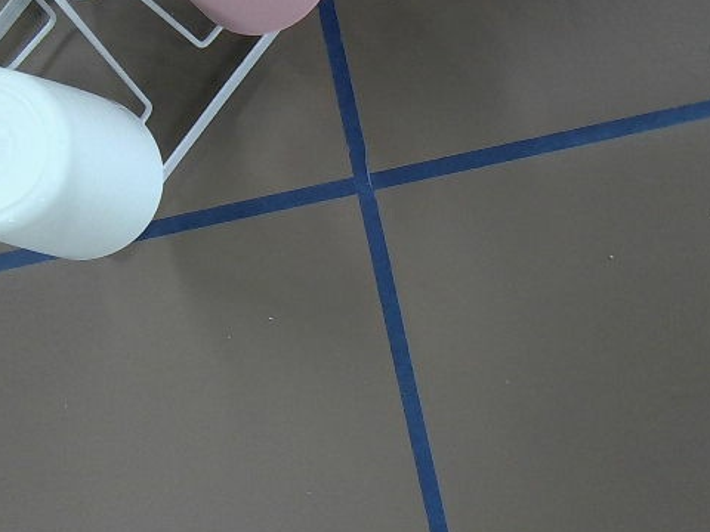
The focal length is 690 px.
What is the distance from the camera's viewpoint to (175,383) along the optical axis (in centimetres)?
38.9

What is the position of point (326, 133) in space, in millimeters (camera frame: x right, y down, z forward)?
(-16, -75, 388)

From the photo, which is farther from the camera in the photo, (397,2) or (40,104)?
(397,2)

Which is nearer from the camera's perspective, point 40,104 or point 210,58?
point 40,104

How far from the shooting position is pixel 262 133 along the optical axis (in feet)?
1.275

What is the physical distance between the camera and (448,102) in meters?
0.386

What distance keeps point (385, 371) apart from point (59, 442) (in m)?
0.189

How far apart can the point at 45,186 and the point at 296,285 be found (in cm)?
17.9

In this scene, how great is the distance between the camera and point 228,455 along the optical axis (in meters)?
0.388

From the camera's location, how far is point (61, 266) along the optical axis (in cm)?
39.0

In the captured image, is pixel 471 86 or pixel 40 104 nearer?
pixel 40 104

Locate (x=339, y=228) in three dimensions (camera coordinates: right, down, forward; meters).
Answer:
(-0.009, -0.021, 0.388)

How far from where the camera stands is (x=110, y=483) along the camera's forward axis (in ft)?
1.278

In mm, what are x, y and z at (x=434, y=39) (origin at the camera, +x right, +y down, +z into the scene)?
(45, -128, 387)

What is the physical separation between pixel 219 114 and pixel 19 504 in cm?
25.0

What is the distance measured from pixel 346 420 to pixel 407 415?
0.034m

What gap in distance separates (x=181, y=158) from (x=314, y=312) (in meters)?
0.115

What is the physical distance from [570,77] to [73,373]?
12.85 inches

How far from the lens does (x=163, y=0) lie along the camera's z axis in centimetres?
38.7

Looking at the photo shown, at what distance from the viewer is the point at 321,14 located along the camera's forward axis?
388mm

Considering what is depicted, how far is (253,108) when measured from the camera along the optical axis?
0.389 m
